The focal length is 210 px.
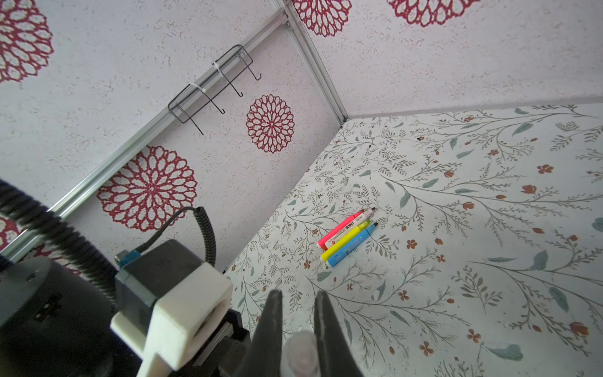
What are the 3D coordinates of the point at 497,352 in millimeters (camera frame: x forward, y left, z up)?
(228, -214, -172)

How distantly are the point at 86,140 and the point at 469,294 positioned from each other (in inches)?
28.99

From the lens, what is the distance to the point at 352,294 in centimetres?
35.5

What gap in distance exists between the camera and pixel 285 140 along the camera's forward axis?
71.8 centimetres

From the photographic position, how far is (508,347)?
22.5 centimetres

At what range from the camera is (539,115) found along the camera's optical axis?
364 millimetres

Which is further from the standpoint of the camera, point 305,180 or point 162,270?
point 305,180

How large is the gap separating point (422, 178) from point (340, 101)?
462 mm

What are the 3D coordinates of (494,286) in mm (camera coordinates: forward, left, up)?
(262, -243, -120)

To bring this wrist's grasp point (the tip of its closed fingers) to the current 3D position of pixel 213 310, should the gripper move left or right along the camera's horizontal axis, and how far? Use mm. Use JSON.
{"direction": "left", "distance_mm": 43}

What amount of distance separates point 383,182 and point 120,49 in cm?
64.0

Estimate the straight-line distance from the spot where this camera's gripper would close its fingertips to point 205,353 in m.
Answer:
0.099

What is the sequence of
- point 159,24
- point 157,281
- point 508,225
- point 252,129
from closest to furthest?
point 157,281 → point 508,225 → point 159,24 → point 252,129

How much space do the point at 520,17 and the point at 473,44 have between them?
68mm

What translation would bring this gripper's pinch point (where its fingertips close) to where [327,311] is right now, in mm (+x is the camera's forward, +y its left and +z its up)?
(-21, -11, 9)

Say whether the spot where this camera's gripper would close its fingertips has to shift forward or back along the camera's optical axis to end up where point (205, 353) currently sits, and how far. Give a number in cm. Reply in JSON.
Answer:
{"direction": "forward", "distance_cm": 4.9}

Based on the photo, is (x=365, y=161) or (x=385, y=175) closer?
(x=385, y=175)

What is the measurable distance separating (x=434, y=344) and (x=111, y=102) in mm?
712

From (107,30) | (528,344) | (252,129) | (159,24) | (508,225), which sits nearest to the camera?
(528,344)

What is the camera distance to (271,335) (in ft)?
0.210

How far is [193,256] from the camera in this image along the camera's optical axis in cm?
11.2

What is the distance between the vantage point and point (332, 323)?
6.8 cm

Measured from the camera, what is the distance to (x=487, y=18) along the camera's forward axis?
1.234 feet

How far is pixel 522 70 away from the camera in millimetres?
394

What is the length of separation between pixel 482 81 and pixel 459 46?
0.087 m

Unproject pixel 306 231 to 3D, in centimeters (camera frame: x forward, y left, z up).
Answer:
(51.5, -1.7, -11.0)

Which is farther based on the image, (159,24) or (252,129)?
(252,129)
